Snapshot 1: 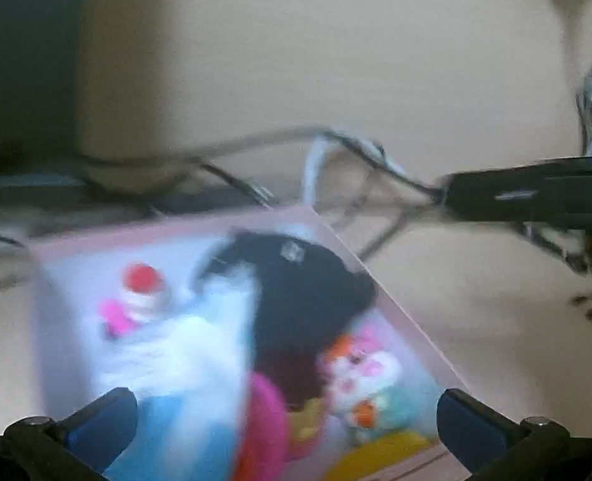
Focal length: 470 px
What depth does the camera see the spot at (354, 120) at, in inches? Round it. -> 16 inches
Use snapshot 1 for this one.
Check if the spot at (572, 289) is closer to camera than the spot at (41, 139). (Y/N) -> N
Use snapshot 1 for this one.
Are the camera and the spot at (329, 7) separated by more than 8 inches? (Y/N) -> Y
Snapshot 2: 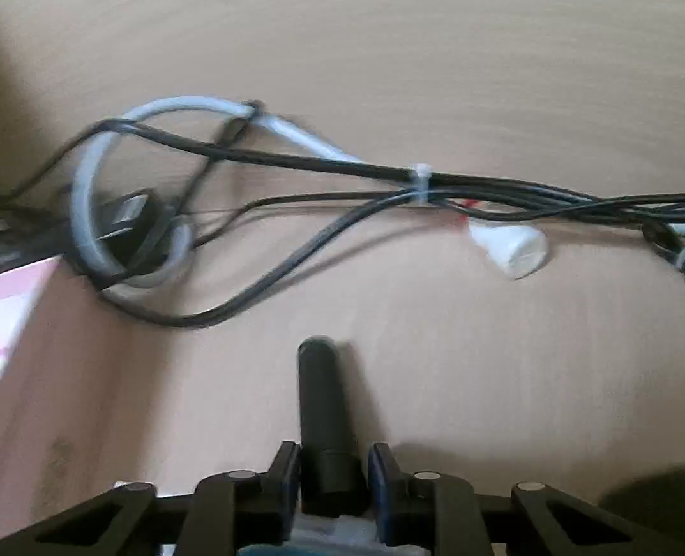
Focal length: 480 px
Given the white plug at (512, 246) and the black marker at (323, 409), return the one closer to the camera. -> the black marker
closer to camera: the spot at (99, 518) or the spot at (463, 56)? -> the spot at (99, 518)
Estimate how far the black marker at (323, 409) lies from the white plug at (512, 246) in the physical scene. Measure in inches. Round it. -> 4 inches
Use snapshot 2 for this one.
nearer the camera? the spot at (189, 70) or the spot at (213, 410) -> the spot at (213, 410)
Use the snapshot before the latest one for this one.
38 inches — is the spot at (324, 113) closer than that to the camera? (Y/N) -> Y
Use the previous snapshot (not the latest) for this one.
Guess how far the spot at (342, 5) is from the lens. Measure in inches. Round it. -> 14 inches
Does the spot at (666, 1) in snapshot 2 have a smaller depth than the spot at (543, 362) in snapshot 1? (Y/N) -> Y
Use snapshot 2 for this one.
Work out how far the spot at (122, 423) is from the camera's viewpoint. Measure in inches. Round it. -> 8 inches
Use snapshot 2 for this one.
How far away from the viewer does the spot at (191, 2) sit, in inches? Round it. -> 8 inches
